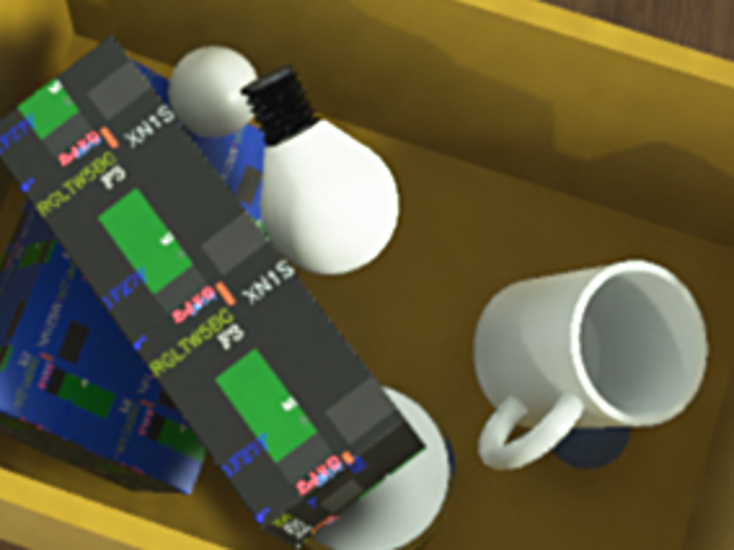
How far off is the box located at (202, 295) from whoever took this picture (cm)? Digits only.
66.2
Find the distance between the ball located at (210, 91) and the bulb located at (316, 182). Measure in cm. Digits only.
8.0
what is distance of point (174, 24) to the camera
Measure in cm. Digits only.
81.5
